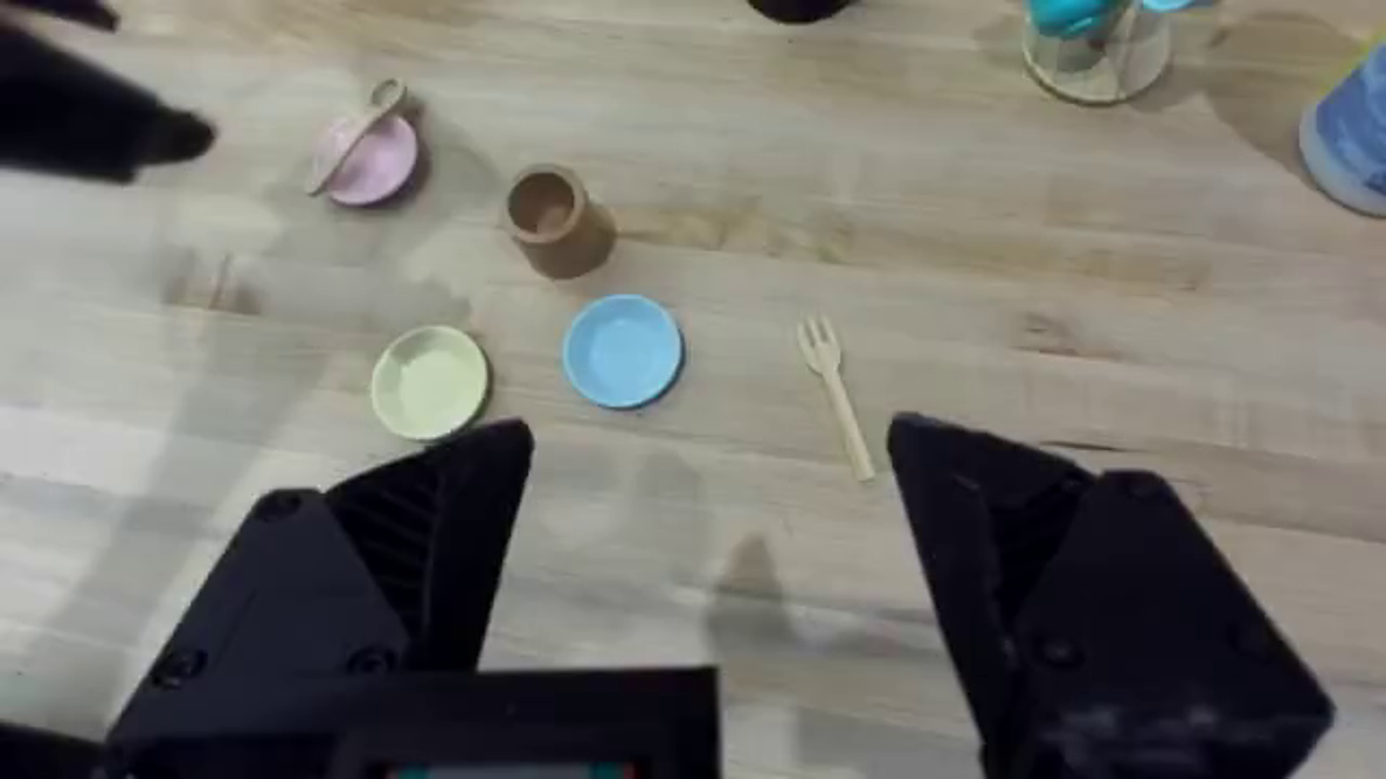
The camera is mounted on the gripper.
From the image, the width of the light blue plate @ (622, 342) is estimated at 0.080 m.
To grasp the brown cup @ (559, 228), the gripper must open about 0.054 m.
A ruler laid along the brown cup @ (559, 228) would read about 0.076 m.
